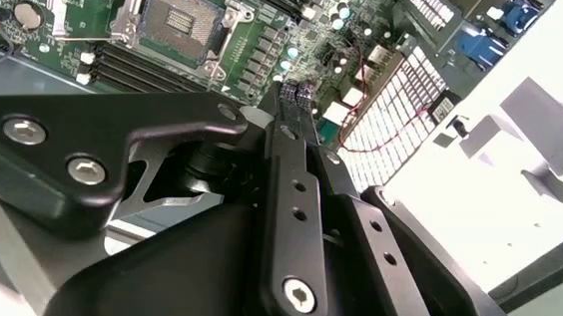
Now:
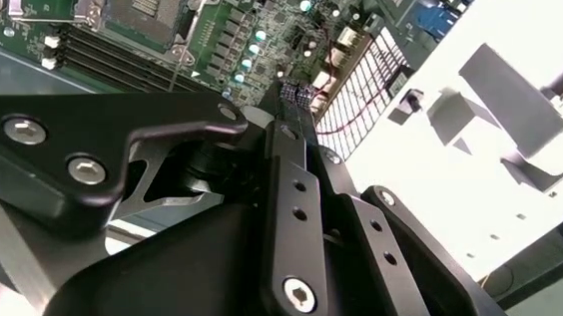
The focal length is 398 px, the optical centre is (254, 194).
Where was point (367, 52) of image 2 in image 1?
[399, 70]
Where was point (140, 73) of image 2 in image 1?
[171, 87]
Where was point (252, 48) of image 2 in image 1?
[283, 64]
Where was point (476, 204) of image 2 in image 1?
[494, 214]
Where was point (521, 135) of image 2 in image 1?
[553, 151]
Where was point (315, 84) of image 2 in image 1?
[346, 100]
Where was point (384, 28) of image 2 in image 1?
[417, 48]
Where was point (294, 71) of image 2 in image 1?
[323, 86]
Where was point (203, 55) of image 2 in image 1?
[234, 70]
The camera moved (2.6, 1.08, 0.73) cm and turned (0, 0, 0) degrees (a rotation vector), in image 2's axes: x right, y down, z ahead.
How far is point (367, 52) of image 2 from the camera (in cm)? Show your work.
In image 1: (399, 70)
Lens distortion: small
With the camera's turn undone = (399, 70) rotated by (0, 0, 0) degrees = (399, 70)
Disparity in x = 399 - 367 = 32 px
Pixels from centre = 399 - 254 = 145 px
Depth = (focal length * move right - pixels from centre * move ahead) / disparity = (398 * 2.6 - 145 * 0.73) / 32 = (1034.8 - 105.85) / 32 = 928.95 / 32 = 29.0 cm
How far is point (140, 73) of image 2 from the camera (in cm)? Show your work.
In image 1: (171, 87)
Lens distortion: small
With the camera's turn undone = (171, 87) rotated by (0, 0, 0) degrees = (171, 87)
Disparity in x = 171 - 140 = 31 px
Pixels from centre = 171 - 254 = -83 px
Depth = (focal length * move right - pixels from centre * move ahead) / disparity = (398 * 2.6 - (-83) * 0.73) / 31 = (1034.8 - (-60.59)) / 31 = 1095.39 / 31 = 35.3 cm
